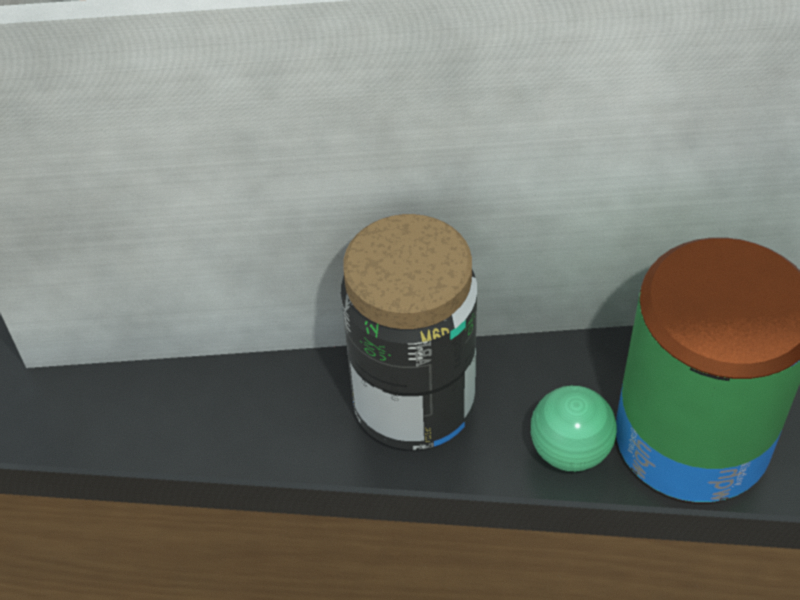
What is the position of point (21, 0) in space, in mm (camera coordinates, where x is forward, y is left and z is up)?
(646, 195, 154)

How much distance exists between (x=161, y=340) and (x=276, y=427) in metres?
0.075

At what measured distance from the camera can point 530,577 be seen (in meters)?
1.588

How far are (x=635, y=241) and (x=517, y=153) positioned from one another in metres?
0.087

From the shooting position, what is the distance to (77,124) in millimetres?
515

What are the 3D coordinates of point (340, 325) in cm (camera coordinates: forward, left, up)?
(63.4, 3.0, -1.3)

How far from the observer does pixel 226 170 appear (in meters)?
0.542

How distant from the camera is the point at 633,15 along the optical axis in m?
0.489

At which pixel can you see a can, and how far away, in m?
(710, 368), 0.501 m

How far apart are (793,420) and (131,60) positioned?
0.354 meters

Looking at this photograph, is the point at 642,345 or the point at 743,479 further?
the point at 743,479

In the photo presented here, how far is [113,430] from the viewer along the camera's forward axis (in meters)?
0.620

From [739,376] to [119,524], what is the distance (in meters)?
1.288

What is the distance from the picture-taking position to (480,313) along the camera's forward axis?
0.633 m

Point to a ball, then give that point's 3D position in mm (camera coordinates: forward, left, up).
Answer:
(573, 428), at (569, -79, -58)

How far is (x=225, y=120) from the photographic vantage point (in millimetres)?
519

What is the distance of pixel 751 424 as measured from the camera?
52.9cm

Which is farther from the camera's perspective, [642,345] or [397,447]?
[397,447]

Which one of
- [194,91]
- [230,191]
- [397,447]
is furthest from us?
[397,447]
